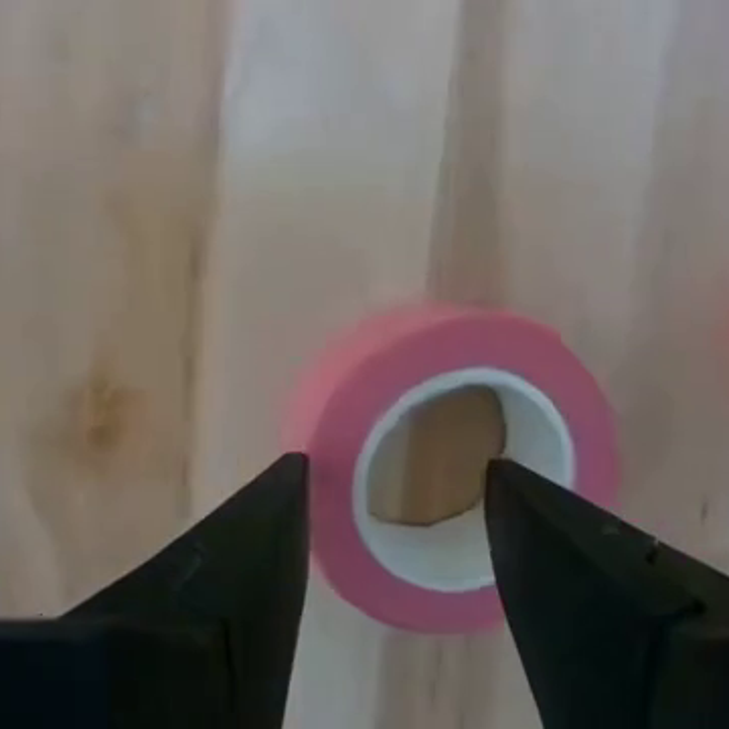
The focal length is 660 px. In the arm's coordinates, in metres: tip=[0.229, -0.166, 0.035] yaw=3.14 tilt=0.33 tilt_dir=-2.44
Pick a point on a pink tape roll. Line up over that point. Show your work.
Pink tape roll: pixel (458, 470)
Going straight down, the gripper lands at: (375, 462)
Offset right in the picture ~ 0.027 m
Offset up in the picture ~ -0.010 m
Picture right, in the arm's axes = (cos(yaw), sin(yaw)) = (cos(3.14), sin(3.14)) = (-1.000, 0.002)
Picture up, in the arm's axes = (-sin(yaw), cos(yaw)) = (-0.002, -1.000)
Move = offset right * picture right + offset up * picture up = 0.027 * (-1.000, 0.002) + (-0.010) * (-0.002, -1.000) = (-0.027, 0.010) m
Goal = tip + move = (0.229, -0.166) + (-0.027, 0.010) = (0.202, -0.156) m
Length of the move = sqrt((-0.027)**2 + 0.010**2) = 0.029 m
Lined up already (within 0.02 m)? 0.029 >= 0.02, so no
